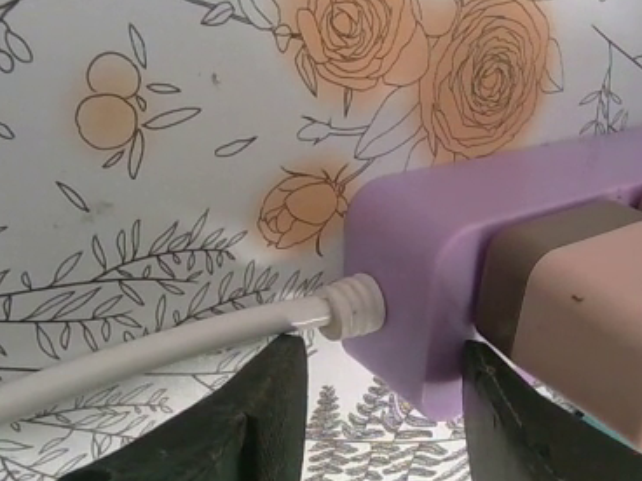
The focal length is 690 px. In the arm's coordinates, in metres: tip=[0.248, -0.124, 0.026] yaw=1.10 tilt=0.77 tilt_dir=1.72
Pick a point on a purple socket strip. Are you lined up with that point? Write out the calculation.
Purple socket strip: at (423, 227)
Going straight down, the gripper lands at: (381, 350)
Offset right in the image ≈ 0.005 m
Offset up in the image ≈ 0.030 m
Image right, in the arm's axes = (cos(yaw), sin(yaw)) = (cos(1.10), sin(1.10)) = (0.454, 0.891)
Image up, in the arm's axes = (-sin(yaw), cos(yaw)) = (-0.891, 0.454)
Move = offset right × image right + offset up × image up = 0.005 × (0.454, 0.891) + 0.030 × (-0.891, 0.454) = (-0.024, 0.018) m
Goal = tip + move = (0.248, -0.124) + (-0.024, 0.018) = (0.224, -0.106) m
Distance to move = √((-0.024)² + 0.018²) = 0.030 m
Lined up (within 0.02 m)? 0.030 ≥ 0.02, so no
